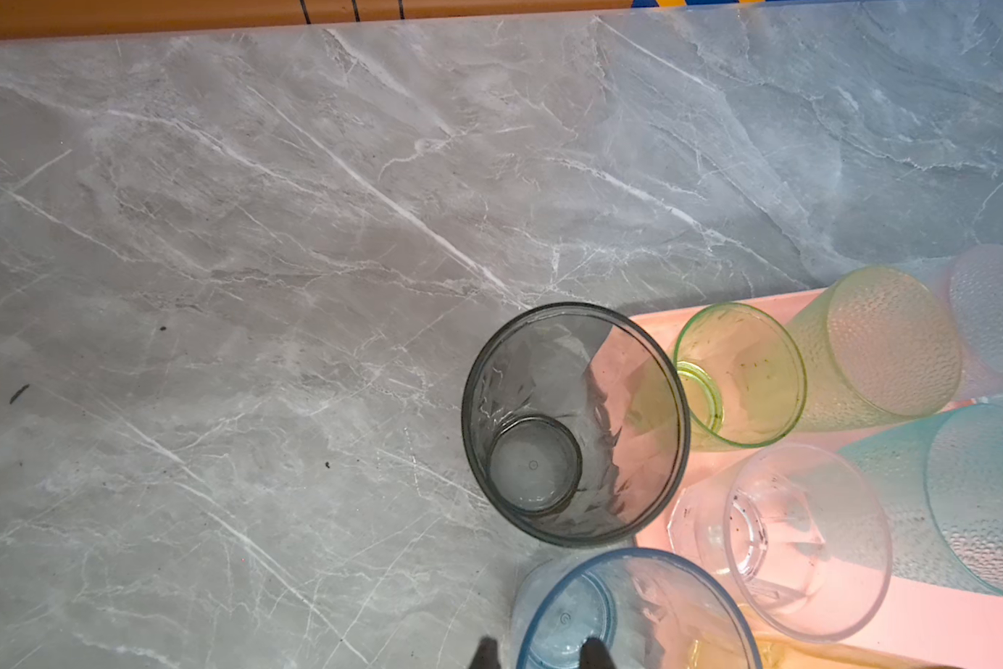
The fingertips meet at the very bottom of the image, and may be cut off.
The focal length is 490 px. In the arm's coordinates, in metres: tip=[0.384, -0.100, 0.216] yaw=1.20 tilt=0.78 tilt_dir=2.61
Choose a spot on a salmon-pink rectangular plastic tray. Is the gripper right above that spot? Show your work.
Salmon-pink rectangular plastic tray: pixel (1001, 638)
Spot straight below the gripper: (493, 588)
Error right in the picture ≈ 0.335 m
Error up in the picture ≈ -0.034 m
Picture right, in the arm's axes = (cos(yaw), sin(yaw)) = (cos(1.20), sin(1.20)) = (0.362, 0.932)
Picture up, in the arm's axes = (-sin(yaw), cos(yaw)) = (-0.932, 0.362)
Move = error right × picture right + error up × picture up = 0.335 × (0.362, 0.932) + (-0.034) × (-0.932, 0.362) = (0.153, 0.300) m
New position = tip + move = (0.384, -0.100) + (0.153, 0.300) = (0.537, 0.200) m
Length of the move = √(0.153² + 0.300²) = 0.337 m
Lined up (within 0.02 m)? 0.337 ≥ 0.02, so no
